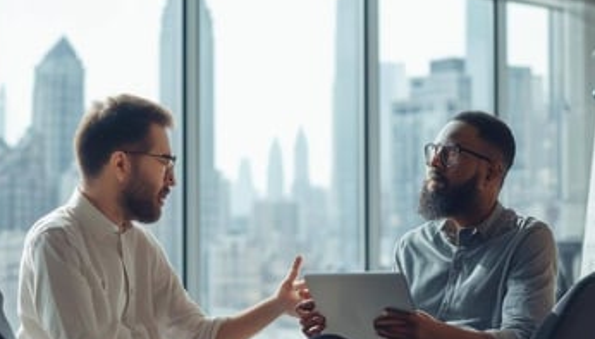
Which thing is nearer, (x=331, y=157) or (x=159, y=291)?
(x=159, y=291)

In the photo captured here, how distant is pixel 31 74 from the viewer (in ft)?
14.8

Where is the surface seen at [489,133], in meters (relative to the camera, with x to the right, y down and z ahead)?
(0.46, -0.09, 2.97)

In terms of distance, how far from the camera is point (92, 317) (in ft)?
7.89

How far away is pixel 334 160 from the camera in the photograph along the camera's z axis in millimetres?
5463

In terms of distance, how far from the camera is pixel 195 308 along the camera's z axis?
2.86 metres

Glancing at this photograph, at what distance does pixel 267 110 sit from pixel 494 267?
8.13 feet

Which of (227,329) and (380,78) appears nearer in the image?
(227,329)

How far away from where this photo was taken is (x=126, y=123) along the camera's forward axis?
261cm

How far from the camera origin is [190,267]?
4745 millimetres

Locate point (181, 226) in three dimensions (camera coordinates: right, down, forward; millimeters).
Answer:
(-443, 217, 4782)

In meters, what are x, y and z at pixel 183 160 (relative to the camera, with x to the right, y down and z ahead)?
(-0.43, -0.03, 4.77)

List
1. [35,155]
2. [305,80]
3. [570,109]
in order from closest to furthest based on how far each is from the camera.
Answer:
1. [35,155]
2. [305,80]
3. [570,109]

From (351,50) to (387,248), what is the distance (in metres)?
0.89

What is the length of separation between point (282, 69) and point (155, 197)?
8.79 feet

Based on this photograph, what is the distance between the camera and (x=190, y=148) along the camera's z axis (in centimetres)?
478

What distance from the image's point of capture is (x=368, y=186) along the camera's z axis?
5444mm

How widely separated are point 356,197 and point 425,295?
2.51 m

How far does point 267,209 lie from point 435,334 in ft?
9.54

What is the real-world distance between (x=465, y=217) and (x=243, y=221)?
7.89ft

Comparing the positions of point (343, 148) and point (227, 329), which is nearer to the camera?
point (227, 329)

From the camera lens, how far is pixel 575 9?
6375mm

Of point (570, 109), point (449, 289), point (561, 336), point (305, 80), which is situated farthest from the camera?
point (570, 109)
